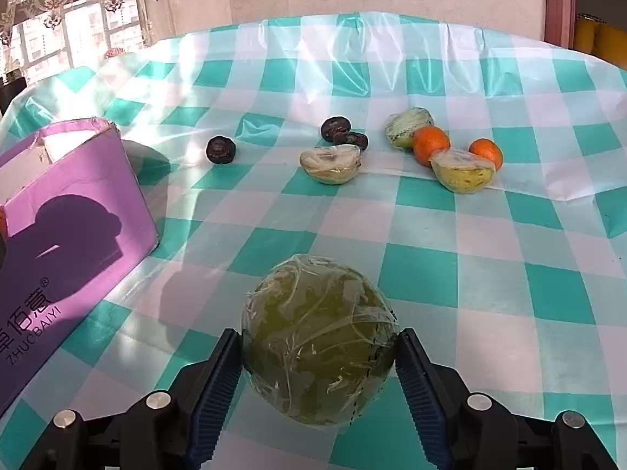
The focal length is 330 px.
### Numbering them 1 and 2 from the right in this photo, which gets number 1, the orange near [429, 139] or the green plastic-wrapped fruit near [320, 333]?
the orange

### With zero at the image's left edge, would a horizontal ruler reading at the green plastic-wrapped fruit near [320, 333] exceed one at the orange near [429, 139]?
no

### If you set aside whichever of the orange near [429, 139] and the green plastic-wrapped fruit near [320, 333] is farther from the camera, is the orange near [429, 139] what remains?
no

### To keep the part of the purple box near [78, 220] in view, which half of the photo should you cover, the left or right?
right

